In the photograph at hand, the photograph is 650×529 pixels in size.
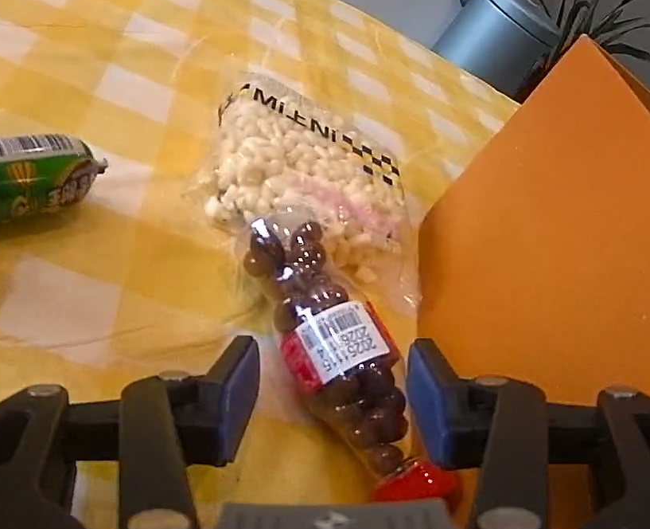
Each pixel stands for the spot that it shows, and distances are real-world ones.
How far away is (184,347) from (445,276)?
0.11m

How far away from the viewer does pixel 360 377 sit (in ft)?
0.52

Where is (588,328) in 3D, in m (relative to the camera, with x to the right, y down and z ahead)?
(0.067, 0.017, 0.142)

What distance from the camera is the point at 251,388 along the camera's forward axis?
0.12 metres

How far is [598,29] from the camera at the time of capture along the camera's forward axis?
161.4 cm

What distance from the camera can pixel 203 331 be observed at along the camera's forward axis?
0.17 metres

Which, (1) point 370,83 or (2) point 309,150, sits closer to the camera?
(2) point 309,150

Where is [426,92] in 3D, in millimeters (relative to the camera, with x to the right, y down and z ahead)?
(73, -121, 410)

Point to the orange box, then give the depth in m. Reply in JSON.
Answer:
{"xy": [624, 248], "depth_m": 0.141}

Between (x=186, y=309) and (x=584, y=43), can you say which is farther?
(x=584, y=43)

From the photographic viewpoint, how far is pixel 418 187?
30.6 centimetres

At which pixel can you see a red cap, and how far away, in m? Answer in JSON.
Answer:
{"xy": [417, 482], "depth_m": 0.144}

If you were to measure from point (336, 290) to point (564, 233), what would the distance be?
0.234ft

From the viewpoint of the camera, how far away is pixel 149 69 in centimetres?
24.5

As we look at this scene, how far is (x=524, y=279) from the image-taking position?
17.9 cm

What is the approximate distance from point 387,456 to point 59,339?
0.09m

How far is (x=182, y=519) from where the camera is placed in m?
0.06

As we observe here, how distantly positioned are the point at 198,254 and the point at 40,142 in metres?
0.06

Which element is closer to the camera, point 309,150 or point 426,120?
point 309,150
